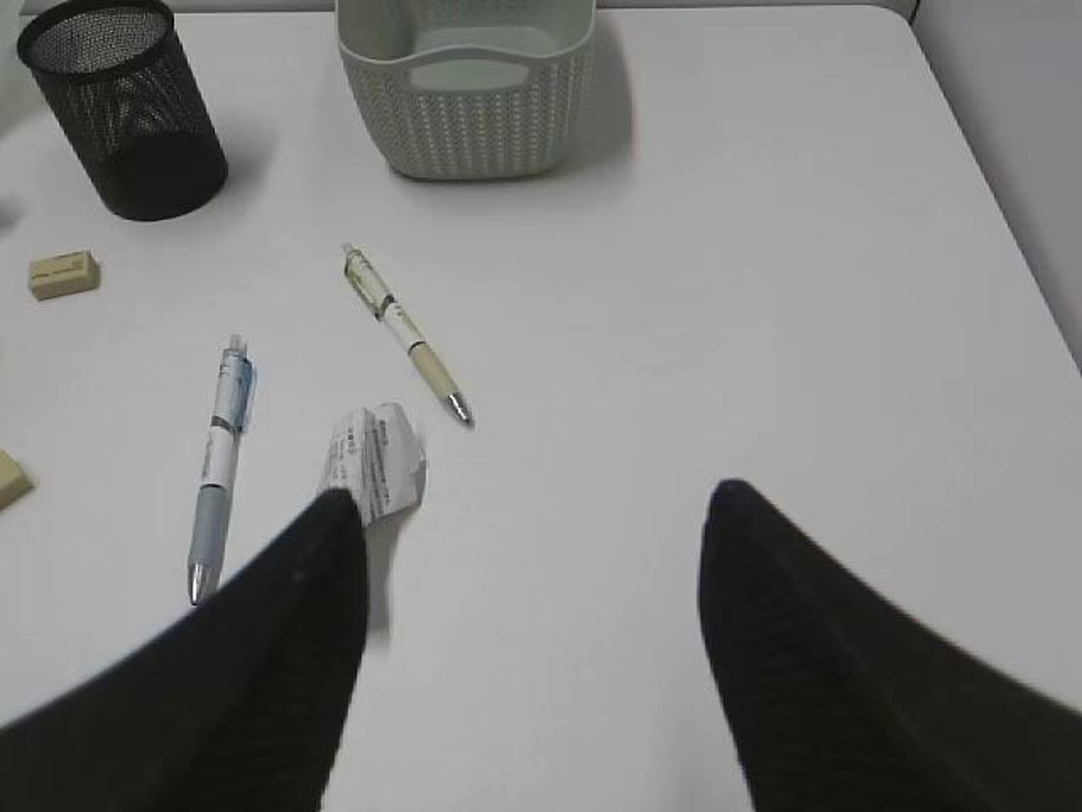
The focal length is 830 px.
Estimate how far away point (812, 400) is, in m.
0.412
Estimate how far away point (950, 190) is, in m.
0.503
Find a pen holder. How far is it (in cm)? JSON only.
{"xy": [132, 151], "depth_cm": 46.2}
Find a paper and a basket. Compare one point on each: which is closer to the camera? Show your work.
Paper: at (374, 455), depth ≈ 36.1 cm
Basket: at (470, 88), depth ≈ 45.0 cm
Compare the depths: 36.1 < 45.0
Answer: paper
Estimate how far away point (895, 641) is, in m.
0.079
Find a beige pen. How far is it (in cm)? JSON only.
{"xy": [374, 291], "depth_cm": 45.3}
